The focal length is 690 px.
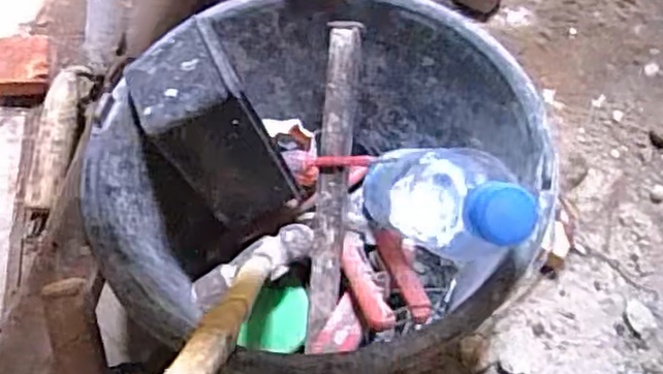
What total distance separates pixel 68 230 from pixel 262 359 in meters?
0.284

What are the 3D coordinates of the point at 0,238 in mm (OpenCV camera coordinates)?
(-281, 43, 586)

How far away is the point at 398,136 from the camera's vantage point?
56.3 cm

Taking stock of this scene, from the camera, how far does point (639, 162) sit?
631 mm

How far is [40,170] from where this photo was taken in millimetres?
604

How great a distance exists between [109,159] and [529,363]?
14.18 inches

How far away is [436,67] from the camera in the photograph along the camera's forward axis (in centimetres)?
49.6

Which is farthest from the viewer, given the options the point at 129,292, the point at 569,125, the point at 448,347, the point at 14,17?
the point at 14,17

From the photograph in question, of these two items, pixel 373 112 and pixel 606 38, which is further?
pixel 606 38

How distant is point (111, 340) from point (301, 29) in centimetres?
27.7

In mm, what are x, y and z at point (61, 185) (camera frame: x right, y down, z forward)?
(-234, -1, 599)

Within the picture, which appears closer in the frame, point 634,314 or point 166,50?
point 166,50

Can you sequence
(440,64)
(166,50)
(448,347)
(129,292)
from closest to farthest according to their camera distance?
1. (129,292)
2. (166,50)
3. (440,64)
4. (448,347)

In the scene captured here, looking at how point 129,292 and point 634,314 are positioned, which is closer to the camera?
point 129,292

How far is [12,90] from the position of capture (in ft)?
2.149

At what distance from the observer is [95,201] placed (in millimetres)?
411

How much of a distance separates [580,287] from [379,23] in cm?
28.2

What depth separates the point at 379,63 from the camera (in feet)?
1.720

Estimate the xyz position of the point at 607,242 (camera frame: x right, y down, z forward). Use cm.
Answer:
(23.9, 4.8, 59.8)

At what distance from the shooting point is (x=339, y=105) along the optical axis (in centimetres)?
49.9

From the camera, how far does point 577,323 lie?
0.571 meters

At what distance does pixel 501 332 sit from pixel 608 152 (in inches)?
7.95

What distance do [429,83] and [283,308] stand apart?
198 millimetres
